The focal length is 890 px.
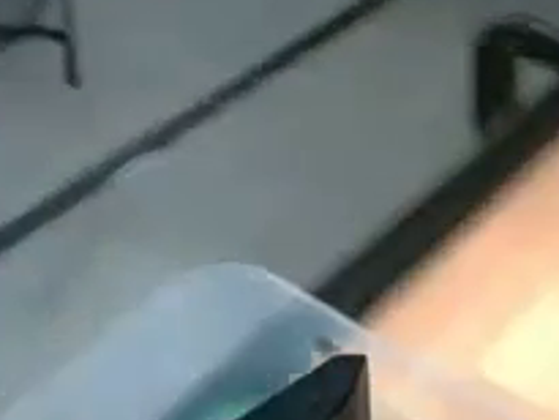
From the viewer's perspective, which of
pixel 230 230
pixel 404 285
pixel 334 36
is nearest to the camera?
pixel 404 285

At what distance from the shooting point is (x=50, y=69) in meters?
2.384

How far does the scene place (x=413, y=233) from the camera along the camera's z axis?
0.413m

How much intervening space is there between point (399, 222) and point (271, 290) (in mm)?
132

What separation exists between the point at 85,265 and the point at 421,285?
4.782 feet

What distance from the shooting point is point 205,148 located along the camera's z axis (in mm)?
2014

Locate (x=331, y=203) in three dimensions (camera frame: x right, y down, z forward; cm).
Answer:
(11.1, -1.3, 180.3)

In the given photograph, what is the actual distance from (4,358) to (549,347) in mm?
1429

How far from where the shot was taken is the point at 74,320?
1.684 meters

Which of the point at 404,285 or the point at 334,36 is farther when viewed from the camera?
the point at 334,36

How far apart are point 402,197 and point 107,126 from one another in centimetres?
74.4

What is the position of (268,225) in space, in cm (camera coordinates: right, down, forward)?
(-1.4, 3.1, 178.5)

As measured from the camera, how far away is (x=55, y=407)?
11.15 inches

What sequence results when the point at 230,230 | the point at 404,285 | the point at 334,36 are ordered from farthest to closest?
the point at 334,36 → the point at 230,230 → the point at 404,285

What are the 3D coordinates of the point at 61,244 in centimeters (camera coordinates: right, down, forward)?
(-41.7, 7.0, 185.4)

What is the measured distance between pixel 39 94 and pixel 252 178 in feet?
2.241

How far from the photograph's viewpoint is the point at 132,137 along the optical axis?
6.868 ft

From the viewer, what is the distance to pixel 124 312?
1678 millimetres

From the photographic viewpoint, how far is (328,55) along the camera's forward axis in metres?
2.237

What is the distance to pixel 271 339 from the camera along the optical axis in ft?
1.087

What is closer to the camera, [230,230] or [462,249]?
[462,249]

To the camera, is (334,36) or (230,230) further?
(334,36)

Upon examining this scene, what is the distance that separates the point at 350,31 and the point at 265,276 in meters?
2.067
